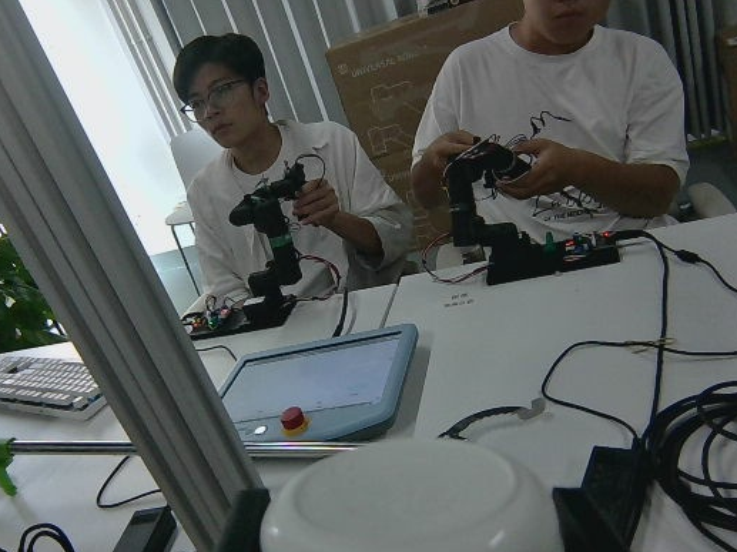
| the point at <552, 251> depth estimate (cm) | 103 |
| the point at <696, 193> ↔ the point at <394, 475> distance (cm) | 139 |
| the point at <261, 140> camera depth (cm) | 149 |
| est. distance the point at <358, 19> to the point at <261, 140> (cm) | 184 |
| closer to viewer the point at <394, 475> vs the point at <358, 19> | point at <394, 475> |
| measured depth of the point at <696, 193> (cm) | 135 |
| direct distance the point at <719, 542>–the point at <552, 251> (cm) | 56 |
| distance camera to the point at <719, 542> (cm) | 54 |
